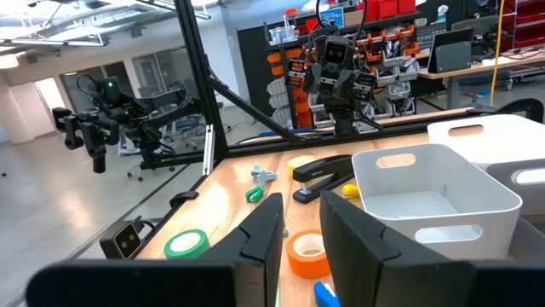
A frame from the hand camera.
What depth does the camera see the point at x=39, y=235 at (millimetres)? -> approximately 2513 mm
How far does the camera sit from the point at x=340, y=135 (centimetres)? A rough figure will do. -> approximately 74 cm
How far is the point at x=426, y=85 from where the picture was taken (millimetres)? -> approximately 3261 mm
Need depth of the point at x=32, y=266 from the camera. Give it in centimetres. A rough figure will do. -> approximately 208 cm
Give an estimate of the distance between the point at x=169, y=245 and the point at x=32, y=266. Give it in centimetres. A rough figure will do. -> approximately 247 cm
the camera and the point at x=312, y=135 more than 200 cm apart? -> no
